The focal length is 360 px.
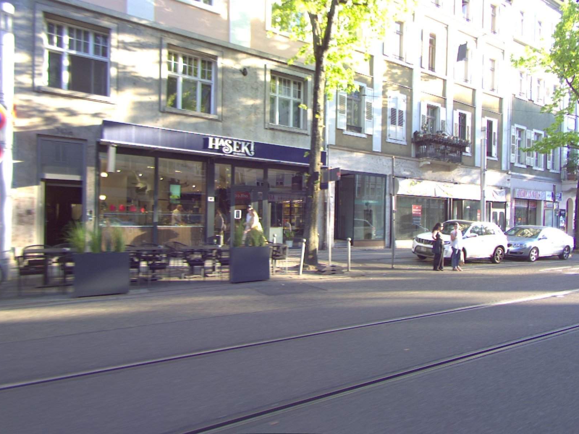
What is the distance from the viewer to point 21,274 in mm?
7725

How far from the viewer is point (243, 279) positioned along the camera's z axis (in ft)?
28.1

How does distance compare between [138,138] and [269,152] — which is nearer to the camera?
[138,138]

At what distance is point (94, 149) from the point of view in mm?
11410

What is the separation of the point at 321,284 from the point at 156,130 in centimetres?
714

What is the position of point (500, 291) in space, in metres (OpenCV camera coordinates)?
(4.52, 1.54, 7.72)

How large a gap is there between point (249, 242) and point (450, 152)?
594 inches

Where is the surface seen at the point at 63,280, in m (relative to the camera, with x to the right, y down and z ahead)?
(-5.00, 1.34, 7.76)

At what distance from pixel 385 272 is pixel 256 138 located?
731cm

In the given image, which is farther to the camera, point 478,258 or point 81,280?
point 478,258

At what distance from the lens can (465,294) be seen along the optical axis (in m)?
7.29

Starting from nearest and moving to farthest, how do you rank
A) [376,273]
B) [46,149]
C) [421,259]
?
[376,273] < [46,149] < [421,259]

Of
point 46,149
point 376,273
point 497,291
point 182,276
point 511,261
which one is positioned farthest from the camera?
point 511,261

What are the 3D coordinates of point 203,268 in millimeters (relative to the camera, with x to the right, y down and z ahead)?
(-2401, 1368, 9850)

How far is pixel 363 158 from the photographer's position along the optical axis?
55.9ft

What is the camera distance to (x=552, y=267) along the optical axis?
477 inches

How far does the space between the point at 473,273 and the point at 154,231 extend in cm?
1036

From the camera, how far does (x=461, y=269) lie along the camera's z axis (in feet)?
37.8

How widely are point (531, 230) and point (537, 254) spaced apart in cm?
143

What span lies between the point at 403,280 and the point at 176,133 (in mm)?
8218

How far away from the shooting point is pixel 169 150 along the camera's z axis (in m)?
12.7

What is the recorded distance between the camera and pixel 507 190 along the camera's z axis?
23.6 m

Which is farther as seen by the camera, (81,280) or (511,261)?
(511,261)
